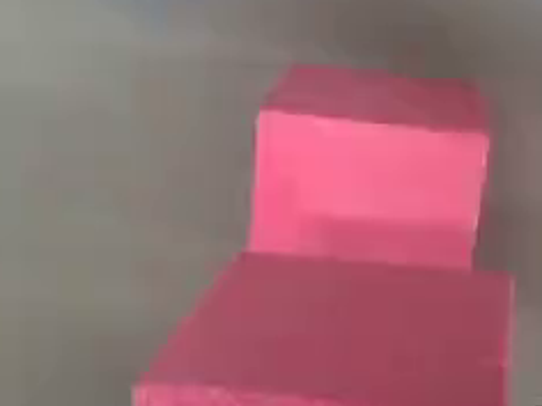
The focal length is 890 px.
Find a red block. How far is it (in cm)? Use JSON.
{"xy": [370, 161], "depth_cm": 23.5}
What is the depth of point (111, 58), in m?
0.29
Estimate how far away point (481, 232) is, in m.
0.30
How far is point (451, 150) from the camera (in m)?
0.23
